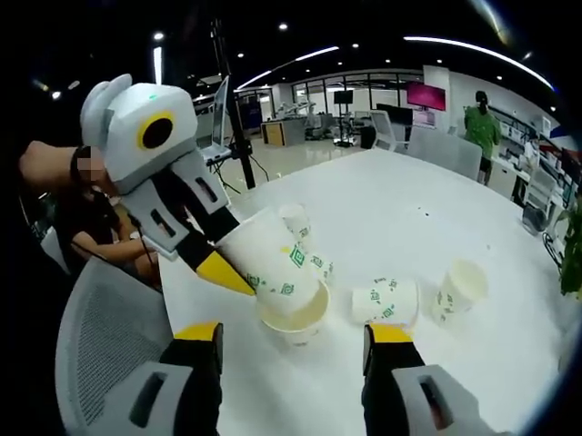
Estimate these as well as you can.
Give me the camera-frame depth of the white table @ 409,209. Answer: 17.3 in
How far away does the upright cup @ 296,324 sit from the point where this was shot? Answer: 6.0 in
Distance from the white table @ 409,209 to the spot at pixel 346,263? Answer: 10.8 in
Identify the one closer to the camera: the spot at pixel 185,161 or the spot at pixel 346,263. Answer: the spot at pixel 185,161
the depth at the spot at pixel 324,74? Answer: 168.4 in
